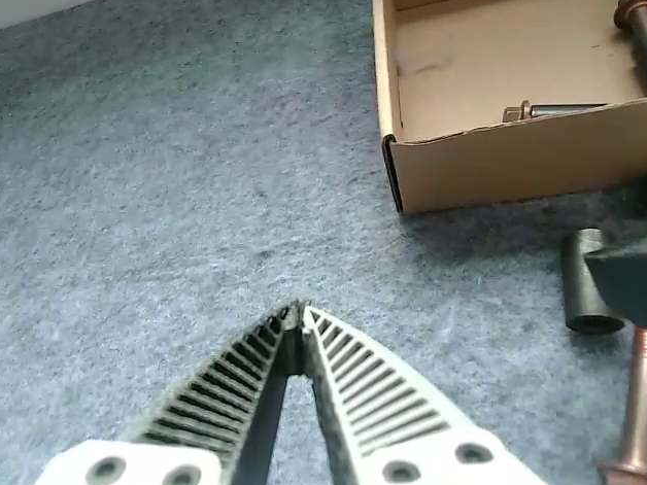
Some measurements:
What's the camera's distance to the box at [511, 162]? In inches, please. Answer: 7.0 in
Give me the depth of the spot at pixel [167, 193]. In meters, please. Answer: 0.261 m
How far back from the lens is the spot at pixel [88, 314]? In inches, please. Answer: 9.1 in
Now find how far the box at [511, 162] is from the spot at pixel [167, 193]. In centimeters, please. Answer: 17.9 cm
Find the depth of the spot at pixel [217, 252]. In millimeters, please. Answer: 229 mm
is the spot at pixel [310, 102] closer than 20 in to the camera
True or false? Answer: true
